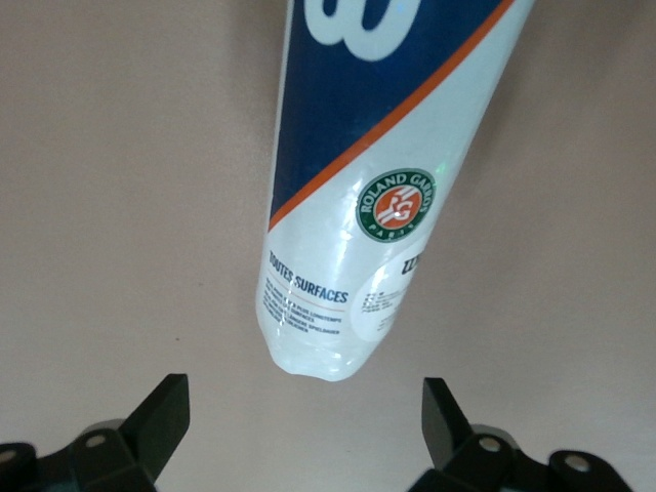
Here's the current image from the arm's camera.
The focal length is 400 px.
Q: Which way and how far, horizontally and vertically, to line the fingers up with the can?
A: 26 millimetres right and 113 millimetres up
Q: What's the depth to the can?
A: About 108 millimetres
